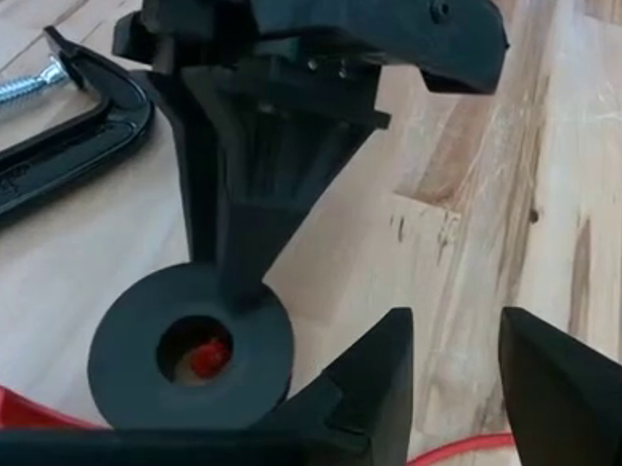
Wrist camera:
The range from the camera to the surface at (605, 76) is 13.0 inches.
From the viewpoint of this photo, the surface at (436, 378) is 8.6 inches away.
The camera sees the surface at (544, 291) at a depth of 9.5 inches.
